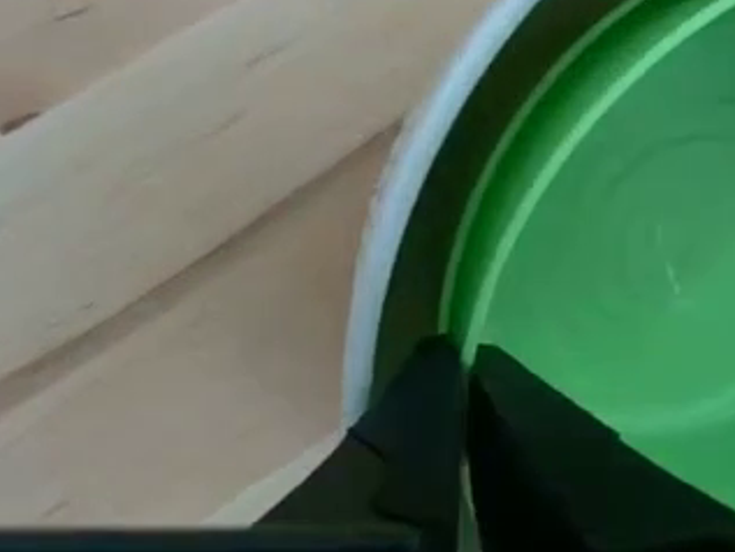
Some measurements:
Need the closer of the spot at pixel [594, 175] and the spot at pixel [717, 400] to the camera. -> The spot at pixel [594, 175].
Need the closer of the spot at pixel [200, 411] and the spot at pixel [613, 497] to the camera. -> The spot at pixel [613, 497].
How far off is the spot at pixel [390, 96] from whoever took this picture? -> 15 cm.
Tell me if the spot at pixel [251, 242] is beyond 7 cm from the camera. Answer yes or no. -> Yes.
the depth at the spot at pixel [22, 495]? -> 15 cm.
